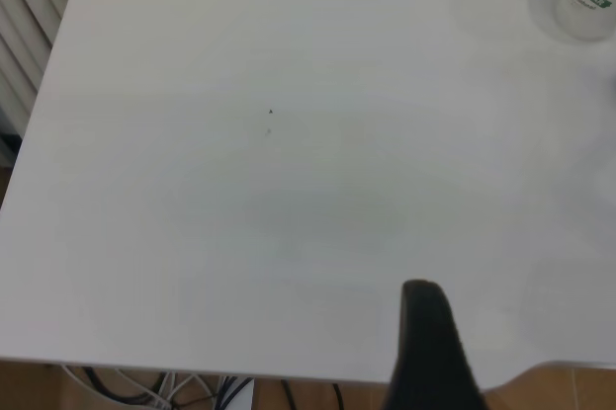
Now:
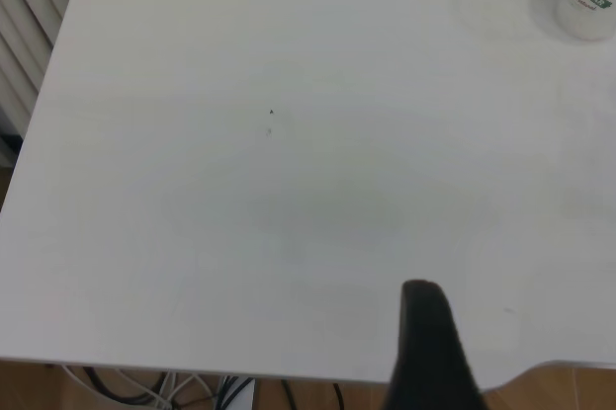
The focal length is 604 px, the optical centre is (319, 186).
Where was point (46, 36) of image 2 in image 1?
[46, 36]
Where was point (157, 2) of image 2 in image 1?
[156, 2]
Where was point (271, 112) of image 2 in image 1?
[270, 111]
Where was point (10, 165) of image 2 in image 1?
[9, 165]
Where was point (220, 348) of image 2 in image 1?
[218, 348]
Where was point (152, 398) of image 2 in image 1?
[152, 398]
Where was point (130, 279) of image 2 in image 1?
[128, 279]
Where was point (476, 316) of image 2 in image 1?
[475, 316]
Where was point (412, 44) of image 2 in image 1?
[412, 44]
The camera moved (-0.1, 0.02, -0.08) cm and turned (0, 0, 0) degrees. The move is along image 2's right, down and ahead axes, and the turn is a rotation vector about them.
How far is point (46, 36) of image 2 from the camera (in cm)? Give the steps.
Match in image 1: (46, 36)
Lens distortion: small
Corrected for the turn = (46, 36) rotated by (0, 0, 0) degrees = (46, 36)
Shift in x = 46 - 46 = 0 px, too small to triangulate
Depth ≈ 112.1 cm
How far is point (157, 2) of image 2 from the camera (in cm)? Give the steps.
Match in image 1: (156, 2)
Lens distortion: small
Corrected for the turn = (156, 2) rotated by (0, 0, 0) degrees = (156, 2)
Shift in x = 156 - 157 = -1 px, too small to triangulate
Depth ≈ 62.7 cm
